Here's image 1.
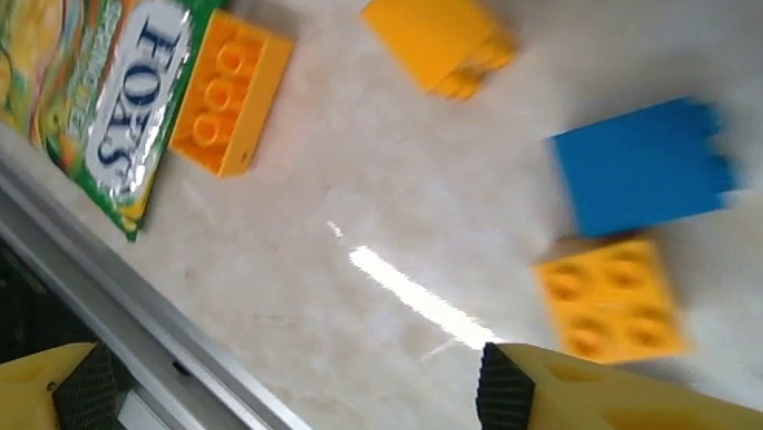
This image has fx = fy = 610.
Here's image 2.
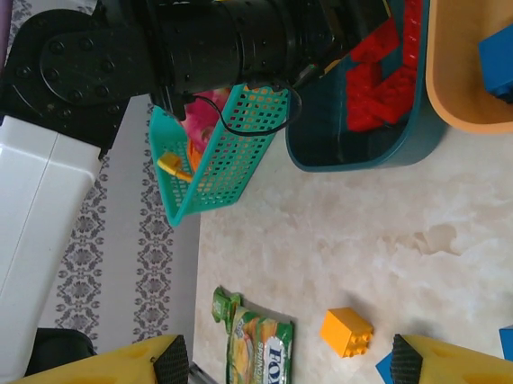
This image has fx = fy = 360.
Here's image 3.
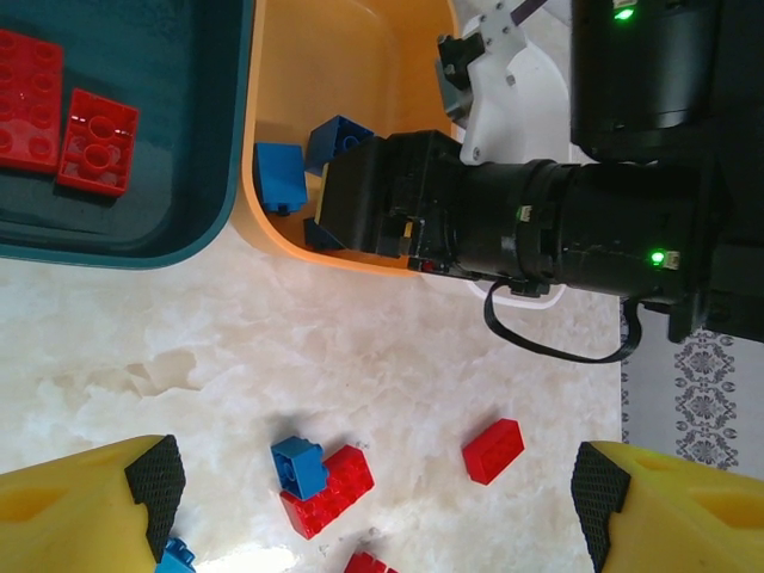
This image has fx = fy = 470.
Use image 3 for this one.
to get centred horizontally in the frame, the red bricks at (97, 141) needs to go right.
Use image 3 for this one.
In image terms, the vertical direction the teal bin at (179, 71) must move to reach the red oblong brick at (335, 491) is down.
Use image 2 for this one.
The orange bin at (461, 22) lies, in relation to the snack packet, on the right side of it in the image.
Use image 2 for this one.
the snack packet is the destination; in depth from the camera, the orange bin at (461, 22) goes farther
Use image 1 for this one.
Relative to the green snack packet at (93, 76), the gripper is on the right.
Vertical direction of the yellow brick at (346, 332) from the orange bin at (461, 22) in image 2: down
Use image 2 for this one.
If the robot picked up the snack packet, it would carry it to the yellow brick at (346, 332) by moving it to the right in the frame.
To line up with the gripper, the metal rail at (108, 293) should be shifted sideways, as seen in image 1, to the right.
